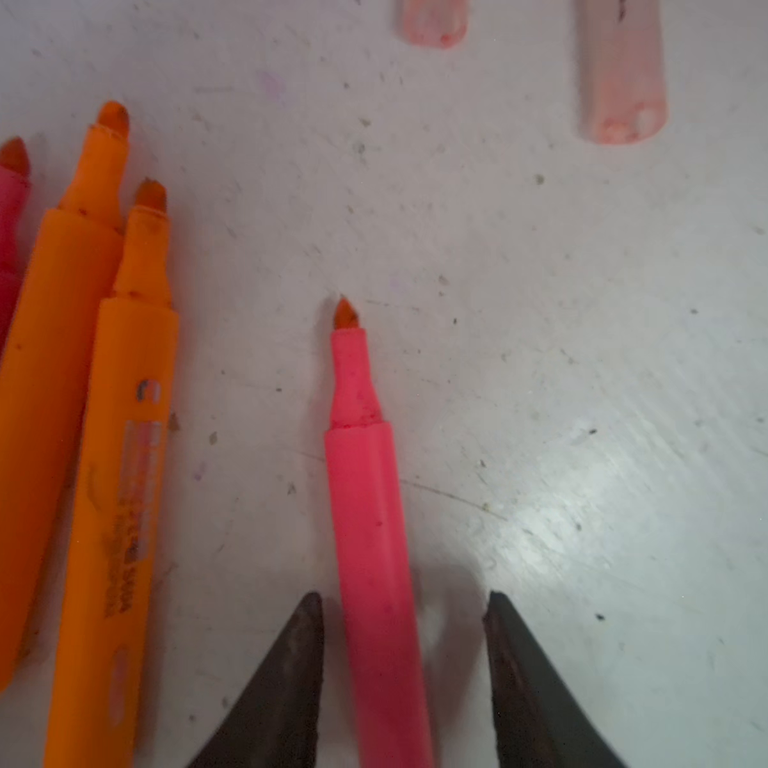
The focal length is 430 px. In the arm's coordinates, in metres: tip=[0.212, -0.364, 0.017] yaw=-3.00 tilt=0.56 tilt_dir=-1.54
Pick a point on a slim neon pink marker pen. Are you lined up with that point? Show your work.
Slim neon pink marker pen: pixel (362, 479)
Going straight down, the gripper lands at: (399, 626)
Gap right in the picture ≈ -0.008 m
Gap up in the picture ≈ 0.030 m
Picture right, in the arm's axes = (cos(yaw), sin(yaw)) = (cos(-3.00), sin(-3.00)) = (-0.990, -0.141)
Picture up, in the arm's axes = (-sin(yaw), cos(yaw)) = (0.141, -0.990)
Move = gap right × picture right + gap up × picture up = -0.008 × (-0.990, -0.141) + 0.030 × (0.141, -0.990) = (0.012, -0.029) m
New position = tip + move = (0.212, -0.364) + (0.012, -0.029) = (0.224, -0.393) m
Distance to move = √(0.012² + (-0.029)²) = 0.031 m
Lined up (within 0.02 m)? 0.031 ≥ 0.02, so no
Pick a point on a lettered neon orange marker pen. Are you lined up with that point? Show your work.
Lettered neon orange marker pen: pixel (118, 498)
Going straight down, the gripper lands at: (399, 626)
Gap right in the picture ≈ -0.057 m
Gap up in the picture ≈ 0.028 m
Picture right, in the arm's axes = (cos(yaw), sin(yaw)) = (cos(-3.00), sin(-3.00)) = (-0.990, -0.141)
Picture up, in the arm's axes = (-sin(yaw), cos(yaw)) = (0.141, -0.990)
Move = gap right × picture right + gap up × picture up = -0.057 × (-0.990, -0.141) + 0.028 × (0.141, -0.990) = (0.060, -0.020) m
New position = tip + move = (0.212, -0.364) + (0.060, -0.020) = (0.272, -0.384) m
Distance to move = √(0.060² + (-0.020)²) = 0.063 m
Lined up (within 0.02 m)? 0.063 ≥ 0.02, so no
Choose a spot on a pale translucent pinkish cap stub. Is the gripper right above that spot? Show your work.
Pale translucent pinkish cap stub: pixel (621, 72)
Going straight down, the gripper lands at: (399, 626)
Gap right in the picture ≈ 0.057 m
Gap up in the picture ≈ 0.122 m
Picture right, in the arm's axes = (cos(yaw), sin(yaw)) = (cos(-3.00), sin(-3.00)) = (-0.990, -0.141)
Picture up, in the arm's axes = (-sin(yaw), cos(yaw)) = (0.141, -0.990)
Move = gap right × picture right + gap up × picture up = 0.057 × (-0.990, -0.141) + 0.122 × (0.141, -0.990) = (-0.039, -0.129) m
New position = tip + move = (0.212, -0.364) + (-0.039, -0.129) = (0.173, -0.493) m
Distance to move = √((-0.039)² + (-0.129)²) = 0.135 m
Lined up (within 0.02 m)? 0.135 ≥ 0.02, so no
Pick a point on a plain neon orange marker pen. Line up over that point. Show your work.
Plain neon orange marker pen: pixel (16, 432)
Going straight down, the gripper lands at: (399, 626)
Gap right in the picture ≈ -0.077 m
Gap up in the picture ≈ 0.040 m
Picture right, in the arm's axes = (cos(yaw), sin(yaw)) = (cos(-3.00), sin(-3.00)) = (-0.990, -0.141)
Picture up, in the arm's axes = (-sin(yaw), cos(yaw)) = (0.141, -0.990)
Move = gap right × picture right + gap up × picture up = -0.077 × (-0.990, -0.141) + 0.040 × (0.141, -0.990) = (0.082, -0.029) m
New position = tip + move = (0.212, -0.364) + (0.082, -0.029) = (0.294, -0.393) m
Distance to move = √(0.082² + (-0.029)²) = 0.087 m
Already lined up (within 0.02 m)? 0.087 ≥ 0.02, so no
